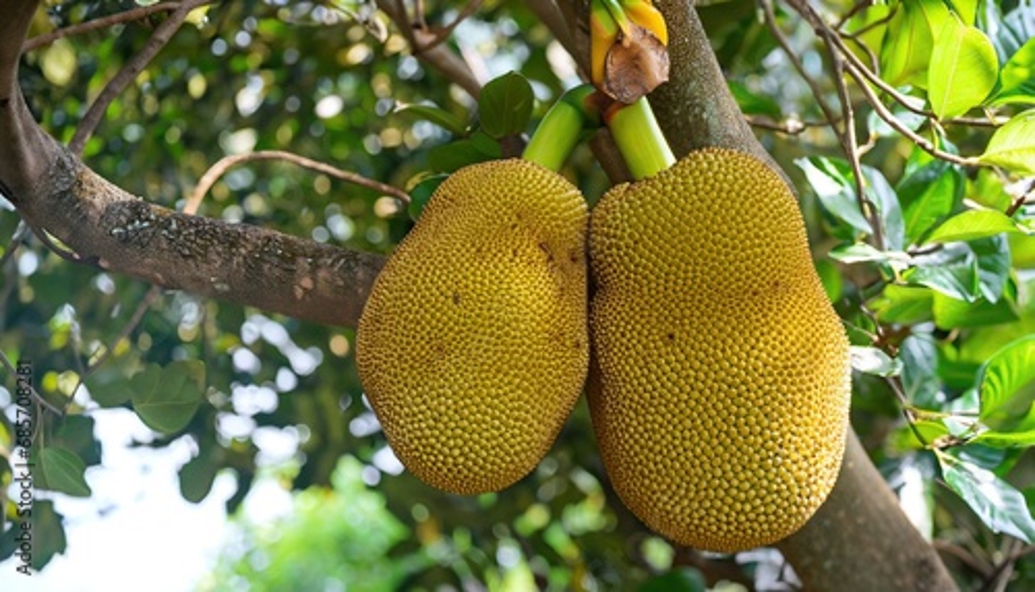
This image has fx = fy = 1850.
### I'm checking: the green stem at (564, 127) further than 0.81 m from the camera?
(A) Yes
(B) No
A

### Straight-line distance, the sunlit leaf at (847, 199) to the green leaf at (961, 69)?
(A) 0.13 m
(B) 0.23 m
B

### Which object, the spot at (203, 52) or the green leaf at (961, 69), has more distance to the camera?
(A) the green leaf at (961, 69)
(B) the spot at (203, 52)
B

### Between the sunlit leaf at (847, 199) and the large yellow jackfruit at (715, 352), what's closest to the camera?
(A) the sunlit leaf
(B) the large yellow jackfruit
B

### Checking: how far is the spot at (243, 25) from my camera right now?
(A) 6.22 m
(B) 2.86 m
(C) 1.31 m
B

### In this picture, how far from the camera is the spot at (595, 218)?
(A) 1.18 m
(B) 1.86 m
B

